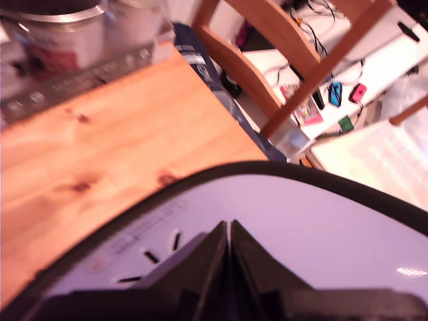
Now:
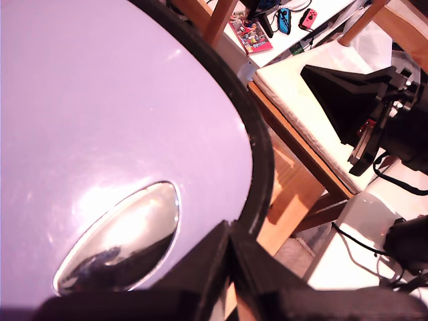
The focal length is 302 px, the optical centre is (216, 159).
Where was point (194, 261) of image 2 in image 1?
on the gripper
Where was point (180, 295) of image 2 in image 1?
on the gripper
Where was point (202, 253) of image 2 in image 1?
on the gripper
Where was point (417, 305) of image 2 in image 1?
on the gripper
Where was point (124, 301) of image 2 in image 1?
on the gripper
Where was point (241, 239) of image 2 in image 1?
on the gripper
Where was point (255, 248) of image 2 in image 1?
on the gripper
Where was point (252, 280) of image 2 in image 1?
on the gripper
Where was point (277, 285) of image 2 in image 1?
on the gripper
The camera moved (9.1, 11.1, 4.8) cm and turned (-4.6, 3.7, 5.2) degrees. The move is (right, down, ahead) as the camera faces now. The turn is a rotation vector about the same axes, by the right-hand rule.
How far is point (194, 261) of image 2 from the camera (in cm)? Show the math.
In image 1: it moves with the camera, so can't triangulate
Estimated depth ≈ 9.4 cm
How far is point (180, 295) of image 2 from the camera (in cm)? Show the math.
In image 1: it moves with the camera, so can't triangulate
Estimated depth ≈ 5.8 cm
